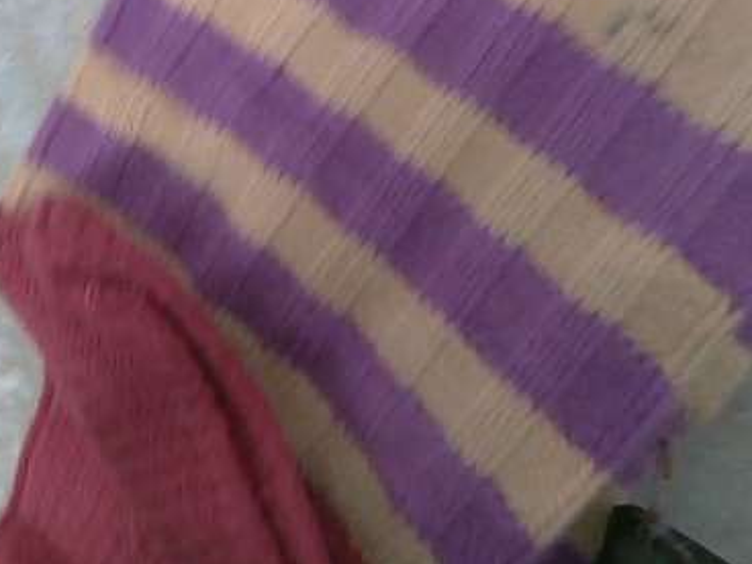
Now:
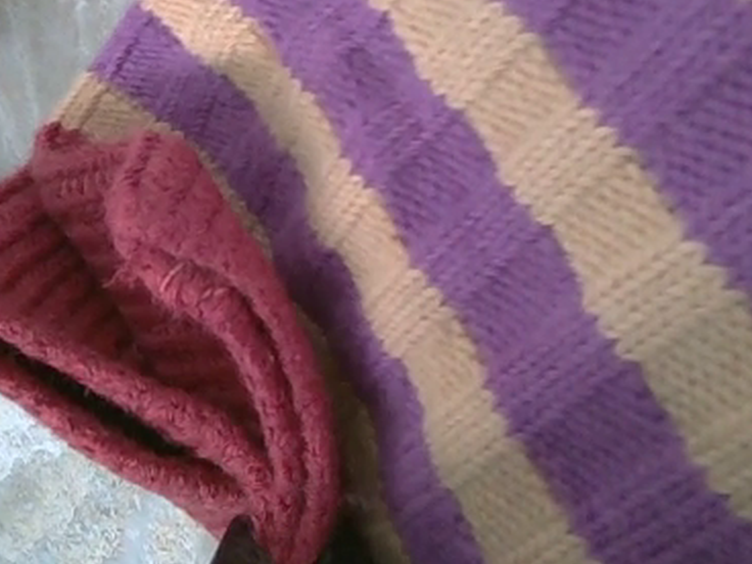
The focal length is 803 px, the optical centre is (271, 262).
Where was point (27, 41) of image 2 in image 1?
out of view
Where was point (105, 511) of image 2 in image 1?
out of view
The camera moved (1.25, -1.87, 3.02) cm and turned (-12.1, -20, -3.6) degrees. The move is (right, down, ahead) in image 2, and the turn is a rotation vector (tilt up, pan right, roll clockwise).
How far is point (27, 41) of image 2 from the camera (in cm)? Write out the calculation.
Same point in image 1: out of view, so can't triangulate
Estimated depth ≈ 14.7 cm
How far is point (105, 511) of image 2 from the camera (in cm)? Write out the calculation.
Same point in image 1: out of view, so can't triangulate
Estimated depth ≈ 15.1 cm
